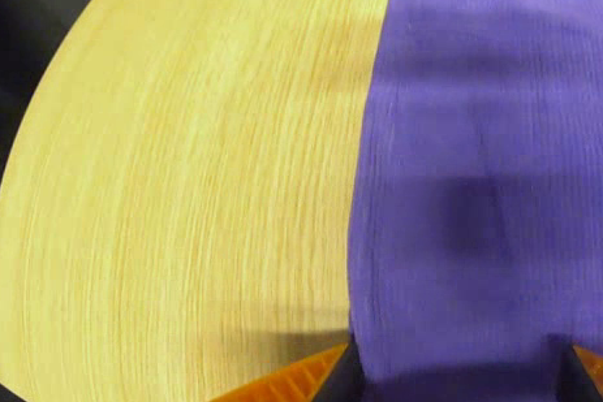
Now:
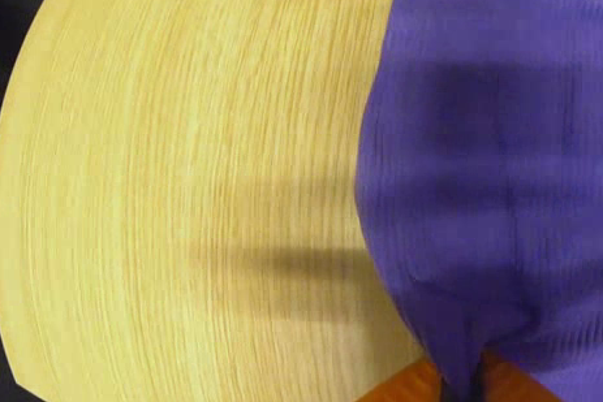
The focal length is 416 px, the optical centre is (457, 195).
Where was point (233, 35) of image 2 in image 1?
[249, 50]
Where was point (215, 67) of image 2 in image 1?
[231, 74]
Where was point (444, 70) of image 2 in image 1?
[427, 68]
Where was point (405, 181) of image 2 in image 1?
[392, 154]
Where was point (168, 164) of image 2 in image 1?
[180, 154]
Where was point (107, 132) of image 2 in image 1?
[127, 130]
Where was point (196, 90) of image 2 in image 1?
[212, 93]
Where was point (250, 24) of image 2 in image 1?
[264, 40]
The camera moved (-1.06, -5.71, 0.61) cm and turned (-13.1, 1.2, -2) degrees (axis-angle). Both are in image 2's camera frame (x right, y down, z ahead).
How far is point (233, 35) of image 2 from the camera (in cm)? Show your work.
Same point in image 1: (249, 50)
Lens distortion: too large to triangulate
Depth ≈ 17.8 cm
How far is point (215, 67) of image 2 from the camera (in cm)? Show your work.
Same point in image 1: (231, 74)
Lens distortion: too large to triangulate
Depth ≈ 17.7 cm
